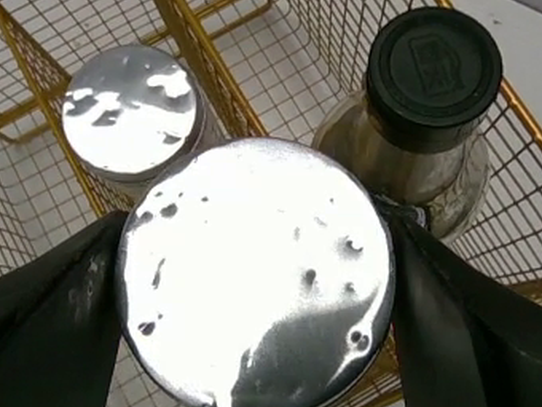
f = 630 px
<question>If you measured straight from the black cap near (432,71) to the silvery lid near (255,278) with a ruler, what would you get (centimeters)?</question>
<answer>6.3 cm.</answer>
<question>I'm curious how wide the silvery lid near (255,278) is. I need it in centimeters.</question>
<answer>5.6 cm.</answer>
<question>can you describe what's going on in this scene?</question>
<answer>a dark two-fingered gripper is around a container with a shiny round silver top. below and around it are gold wire baskets on a pale surface, holding a smaller silver-topped container and a clear bottle with a dark cap.</answer>
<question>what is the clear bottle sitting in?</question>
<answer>it's sitting in a gold wire basket.</answer>
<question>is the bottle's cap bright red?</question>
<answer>no, it's black.</answer>
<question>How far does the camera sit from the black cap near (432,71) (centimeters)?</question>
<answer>14.5 cm.</answer>
